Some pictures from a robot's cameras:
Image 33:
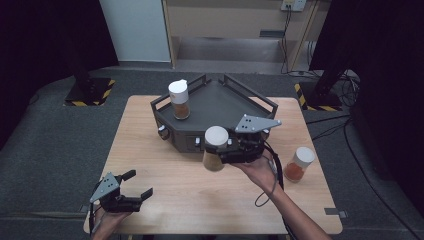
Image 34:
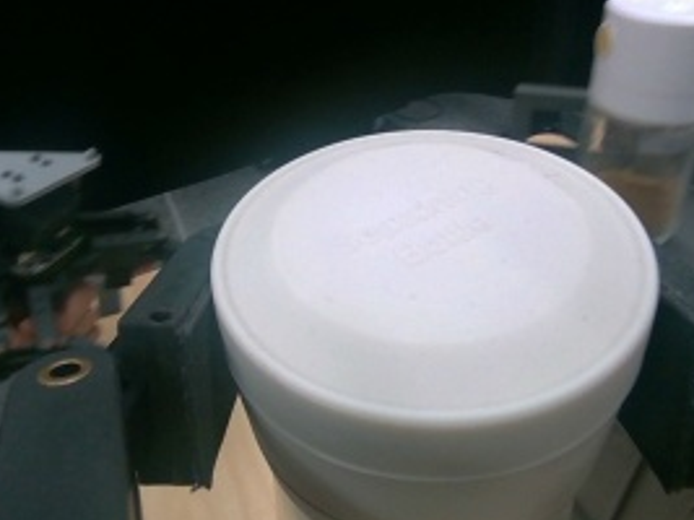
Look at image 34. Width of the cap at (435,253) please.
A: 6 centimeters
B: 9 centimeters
A: 6 centimeters
